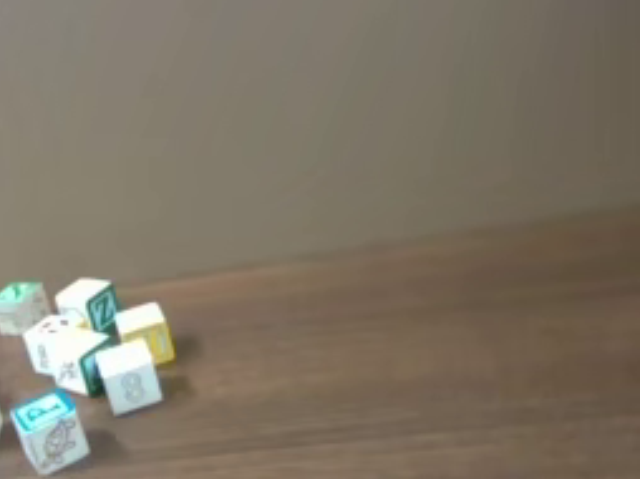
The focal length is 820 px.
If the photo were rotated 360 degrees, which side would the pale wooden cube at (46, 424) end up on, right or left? Left
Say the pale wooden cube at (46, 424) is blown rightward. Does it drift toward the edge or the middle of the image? The middle
